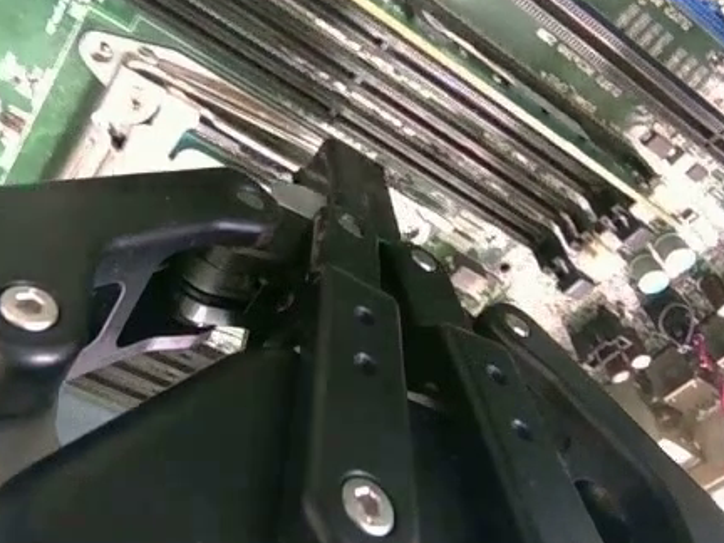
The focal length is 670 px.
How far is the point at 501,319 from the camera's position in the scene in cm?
12.1

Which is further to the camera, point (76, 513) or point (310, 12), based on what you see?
point (310, 12)

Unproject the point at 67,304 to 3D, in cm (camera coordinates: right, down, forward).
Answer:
(-3.3, 0.4, 7.2)

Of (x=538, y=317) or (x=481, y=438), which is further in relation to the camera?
(x=538, y=317)

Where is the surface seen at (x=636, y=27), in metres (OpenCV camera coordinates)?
(0.065, -0.058, 0.159)

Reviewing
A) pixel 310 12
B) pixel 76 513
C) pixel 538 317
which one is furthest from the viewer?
pixel 538 317

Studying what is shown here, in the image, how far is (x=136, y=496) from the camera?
2.39 inches

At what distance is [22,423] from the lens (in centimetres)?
6.9

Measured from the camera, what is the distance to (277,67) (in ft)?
0.505

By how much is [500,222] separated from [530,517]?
0.123 metres

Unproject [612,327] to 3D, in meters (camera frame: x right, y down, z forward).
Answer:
(0.078, 0.017, 0.218)

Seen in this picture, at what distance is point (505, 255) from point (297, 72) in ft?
0.279

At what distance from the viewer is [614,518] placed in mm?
97

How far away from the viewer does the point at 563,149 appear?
0.578 feet

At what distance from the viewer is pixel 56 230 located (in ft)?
0.259

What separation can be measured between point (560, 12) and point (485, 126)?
0.033 meters

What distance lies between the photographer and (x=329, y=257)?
108 millimetres

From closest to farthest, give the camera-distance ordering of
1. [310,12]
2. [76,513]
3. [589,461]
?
[76,513] → [589,461] → [310,12]

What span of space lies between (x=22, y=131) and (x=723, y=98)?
18.0 centimetres

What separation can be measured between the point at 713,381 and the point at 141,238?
19.7 centimetres

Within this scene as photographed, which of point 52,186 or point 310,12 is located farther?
point 310,12

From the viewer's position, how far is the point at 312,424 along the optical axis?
7.1 cm

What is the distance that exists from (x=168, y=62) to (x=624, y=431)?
12.3 centimetres
